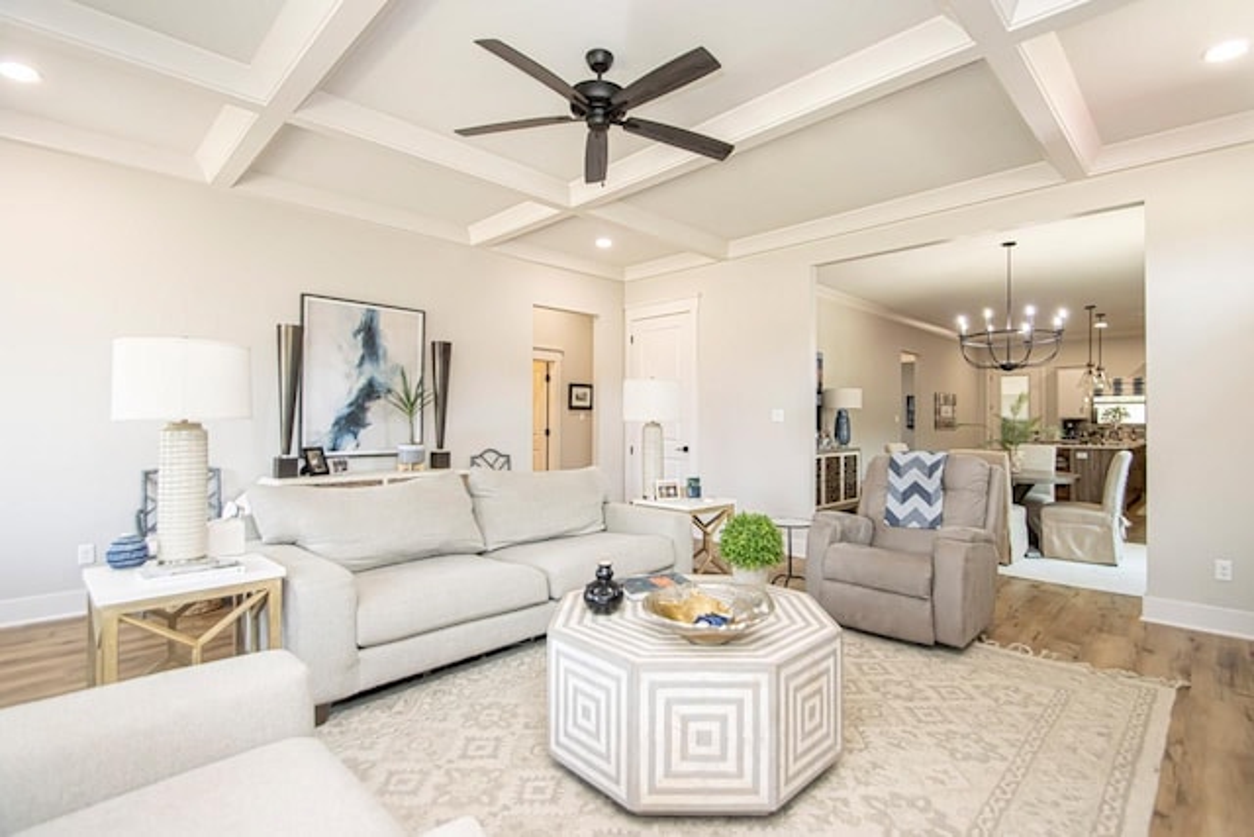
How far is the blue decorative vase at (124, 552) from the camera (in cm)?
215.4
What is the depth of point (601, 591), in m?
2.180
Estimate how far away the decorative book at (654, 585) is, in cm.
243.8
